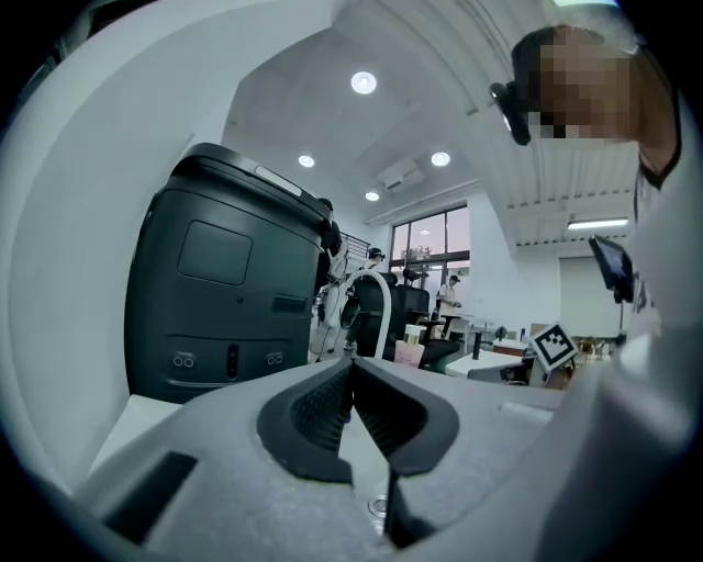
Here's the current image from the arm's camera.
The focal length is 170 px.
Prompt: Give the depth of the spot at pixel (x=310, y=180) relative to the camera. (in m)
Response: 5.835 m.

Prompt: Ranking the spot at pixel (x=275, y=183) and the spot at pixel (x=424, y=234) by distance from the camera, which comes out farther?
Response: The spot at pixel (x=424, y=234).

Prompt: So how far away from us is the spot at pixel (x=241, y=315) in this picture? (in m)
Response: 0.352 m.

Prompt: The spot at pixel (x=491, y=304) is how far from the camera? (in m)
Response: 3.596 m.

Prompt: At what distance from the camera does the spot at pixel (x=244, y=210) appear? (in m)
Response: 0.356 m.

